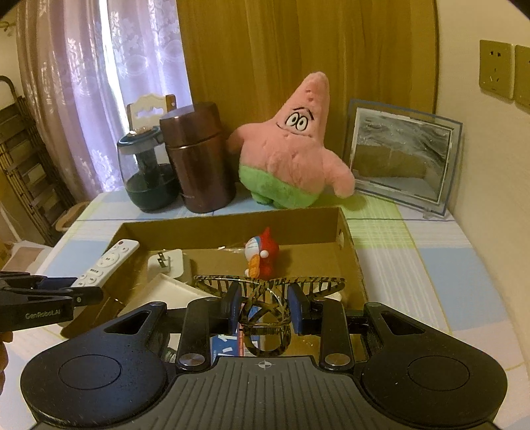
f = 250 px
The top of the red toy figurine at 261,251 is 46 mm above the tabletop.
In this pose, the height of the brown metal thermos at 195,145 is 183 mm.
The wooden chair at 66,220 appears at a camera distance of 1510 mm.
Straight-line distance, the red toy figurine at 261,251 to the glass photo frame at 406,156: 308 mm.
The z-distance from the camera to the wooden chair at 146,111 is 1031 mm.
